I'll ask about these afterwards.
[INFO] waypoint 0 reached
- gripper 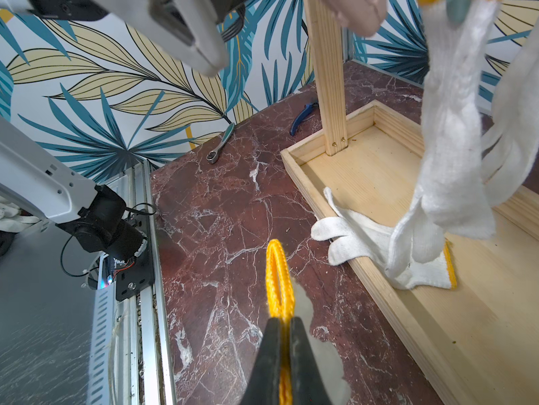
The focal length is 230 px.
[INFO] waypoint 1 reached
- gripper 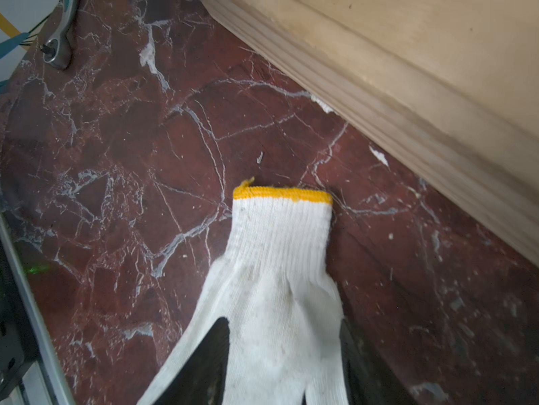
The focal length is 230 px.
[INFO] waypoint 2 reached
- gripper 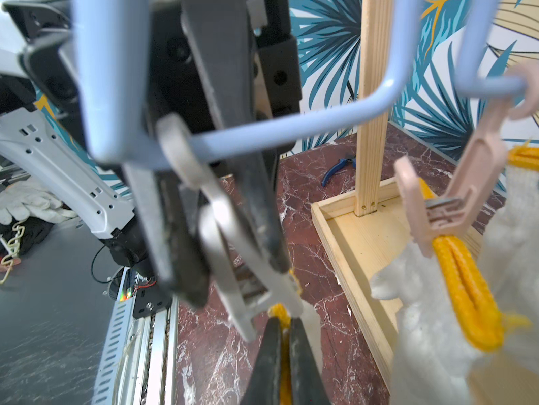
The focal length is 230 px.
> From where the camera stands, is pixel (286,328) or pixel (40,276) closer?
Pixel (286,328).
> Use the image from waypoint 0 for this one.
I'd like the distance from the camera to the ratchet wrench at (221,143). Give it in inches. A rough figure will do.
25 in.
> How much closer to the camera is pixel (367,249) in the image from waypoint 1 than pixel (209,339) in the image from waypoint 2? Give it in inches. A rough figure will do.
11 in.
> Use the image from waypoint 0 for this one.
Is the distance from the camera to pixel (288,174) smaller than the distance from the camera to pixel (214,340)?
No.
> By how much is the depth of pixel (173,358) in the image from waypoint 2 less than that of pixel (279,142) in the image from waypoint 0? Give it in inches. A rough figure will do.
7 in.
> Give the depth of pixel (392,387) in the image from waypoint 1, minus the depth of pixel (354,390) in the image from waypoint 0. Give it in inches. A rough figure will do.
-8 in.
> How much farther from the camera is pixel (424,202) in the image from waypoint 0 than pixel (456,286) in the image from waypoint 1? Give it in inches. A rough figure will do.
2 in.
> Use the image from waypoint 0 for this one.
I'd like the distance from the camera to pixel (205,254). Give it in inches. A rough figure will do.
18 in.
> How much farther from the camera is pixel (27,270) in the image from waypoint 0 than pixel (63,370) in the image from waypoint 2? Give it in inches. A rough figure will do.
6 in.
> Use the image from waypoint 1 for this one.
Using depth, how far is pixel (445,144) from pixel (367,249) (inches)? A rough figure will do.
3 in.
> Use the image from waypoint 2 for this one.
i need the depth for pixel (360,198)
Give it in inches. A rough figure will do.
18 in.
